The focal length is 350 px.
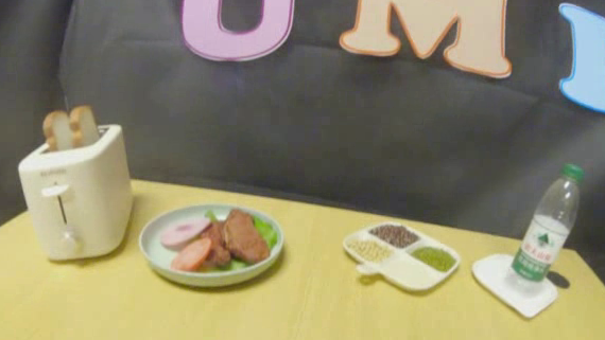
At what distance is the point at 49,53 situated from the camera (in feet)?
2.411

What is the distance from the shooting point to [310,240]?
57.8cm

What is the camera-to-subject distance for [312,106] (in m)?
0.740

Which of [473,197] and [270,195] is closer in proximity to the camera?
[473,197]

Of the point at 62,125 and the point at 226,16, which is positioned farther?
the point at 226,16

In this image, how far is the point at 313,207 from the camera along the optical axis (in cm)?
73.2

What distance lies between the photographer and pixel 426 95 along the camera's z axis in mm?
683

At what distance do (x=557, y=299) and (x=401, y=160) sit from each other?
0.451 m

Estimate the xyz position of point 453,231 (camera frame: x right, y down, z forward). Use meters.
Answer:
(0.319, 0.134, 0.674)

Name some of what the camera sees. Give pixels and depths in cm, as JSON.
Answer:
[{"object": "wooden table", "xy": [33, 332], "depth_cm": 27.1}]

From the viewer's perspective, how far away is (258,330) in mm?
344

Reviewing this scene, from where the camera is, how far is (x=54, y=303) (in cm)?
32.8

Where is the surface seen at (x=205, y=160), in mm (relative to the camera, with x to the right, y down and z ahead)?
(-234, -33, 829)

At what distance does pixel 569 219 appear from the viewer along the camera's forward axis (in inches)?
15.28

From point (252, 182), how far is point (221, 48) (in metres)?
0.374

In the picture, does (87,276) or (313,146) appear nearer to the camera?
(87,276)

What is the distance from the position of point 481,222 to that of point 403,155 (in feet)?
0.853

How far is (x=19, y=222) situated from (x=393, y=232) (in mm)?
739
